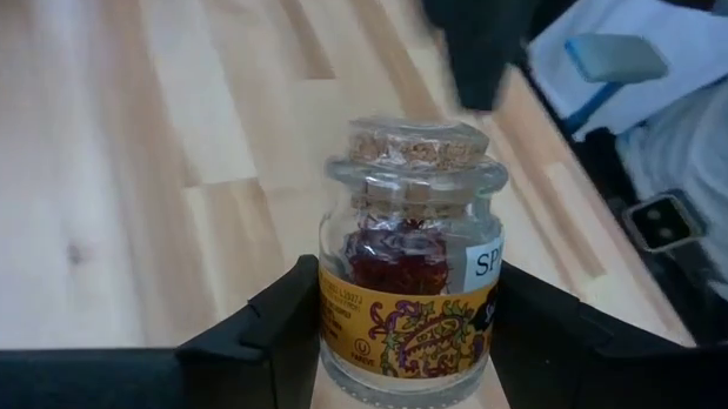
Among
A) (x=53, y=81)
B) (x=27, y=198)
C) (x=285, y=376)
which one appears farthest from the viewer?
(x=53, y=81)

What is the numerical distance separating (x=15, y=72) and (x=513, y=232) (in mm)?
372

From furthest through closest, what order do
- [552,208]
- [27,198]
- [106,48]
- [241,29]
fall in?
[552,208] > [241,29] > [106,48] > [27,198]

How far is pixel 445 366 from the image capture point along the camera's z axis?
75 millimetres

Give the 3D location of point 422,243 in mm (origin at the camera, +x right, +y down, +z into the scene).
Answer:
(11, 7, 72)

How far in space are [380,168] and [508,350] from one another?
4.9 centimetres

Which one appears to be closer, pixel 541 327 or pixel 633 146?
pixel 541 327

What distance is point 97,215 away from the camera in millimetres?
212

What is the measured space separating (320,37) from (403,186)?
0.327m

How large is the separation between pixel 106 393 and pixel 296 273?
55mm

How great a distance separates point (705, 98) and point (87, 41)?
2.307 ft

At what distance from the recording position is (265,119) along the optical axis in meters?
0.286

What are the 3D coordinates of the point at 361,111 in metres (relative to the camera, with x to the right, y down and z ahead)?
(-0.002, -0.080, 0.328)

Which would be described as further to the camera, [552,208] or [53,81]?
[552,208]

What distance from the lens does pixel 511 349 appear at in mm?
81

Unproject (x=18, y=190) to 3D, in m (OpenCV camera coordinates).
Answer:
(-0.187, -0.007, 0.203)

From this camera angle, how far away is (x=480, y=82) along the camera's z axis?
114mm

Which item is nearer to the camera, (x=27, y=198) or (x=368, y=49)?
(x=27, y=198)

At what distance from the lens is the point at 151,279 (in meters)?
0.207

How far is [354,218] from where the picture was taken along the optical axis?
7.6cm

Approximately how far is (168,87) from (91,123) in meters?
0.057

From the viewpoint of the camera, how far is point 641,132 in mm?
579

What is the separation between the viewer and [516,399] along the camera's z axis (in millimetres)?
79
